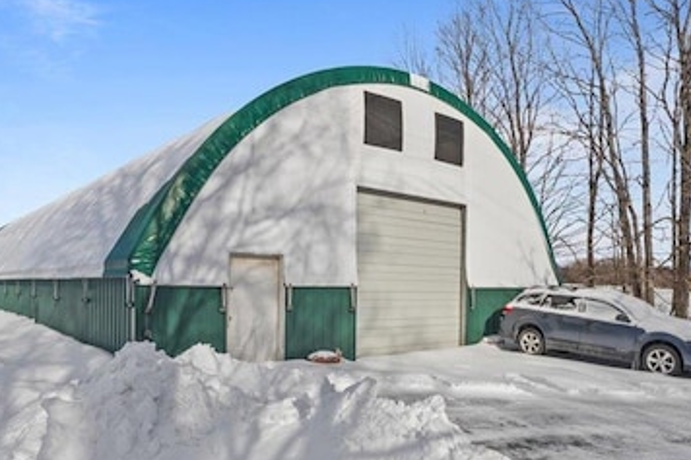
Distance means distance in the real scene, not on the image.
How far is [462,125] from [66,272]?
10632mm

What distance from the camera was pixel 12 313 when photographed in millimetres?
18892

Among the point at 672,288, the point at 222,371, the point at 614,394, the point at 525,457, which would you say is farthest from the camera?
the point at 672,288

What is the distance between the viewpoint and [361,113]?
13.4 meters

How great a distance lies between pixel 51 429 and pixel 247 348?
6.59 metres

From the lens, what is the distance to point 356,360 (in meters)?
12.8

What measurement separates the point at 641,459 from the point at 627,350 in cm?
661

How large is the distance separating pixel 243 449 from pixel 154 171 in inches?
391

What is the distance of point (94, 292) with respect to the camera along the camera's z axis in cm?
1172

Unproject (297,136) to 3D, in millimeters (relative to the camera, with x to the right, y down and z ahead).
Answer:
(-1028, -1961, 12392)

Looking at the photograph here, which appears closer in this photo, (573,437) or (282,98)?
(573,437)

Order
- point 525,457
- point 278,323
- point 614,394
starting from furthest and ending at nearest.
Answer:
point 278,323 > point 614,394 > point 525,457

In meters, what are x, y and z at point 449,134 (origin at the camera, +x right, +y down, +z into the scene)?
(2.70, -2.43, 15.19)

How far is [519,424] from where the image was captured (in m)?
7.66

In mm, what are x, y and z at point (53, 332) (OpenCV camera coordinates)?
(-6739, 2373, 12661)

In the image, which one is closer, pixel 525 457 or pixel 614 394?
pixel 525 457

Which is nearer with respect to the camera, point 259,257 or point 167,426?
point 167,426

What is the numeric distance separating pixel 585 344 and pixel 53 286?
1328cm

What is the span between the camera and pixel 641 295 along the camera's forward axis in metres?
21.3

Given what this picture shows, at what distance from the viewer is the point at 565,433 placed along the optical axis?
7.25m

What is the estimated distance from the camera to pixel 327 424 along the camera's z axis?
5025mm

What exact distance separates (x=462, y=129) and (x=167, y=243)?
8.70 m

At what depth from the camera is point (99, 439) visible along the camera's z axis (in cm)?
472
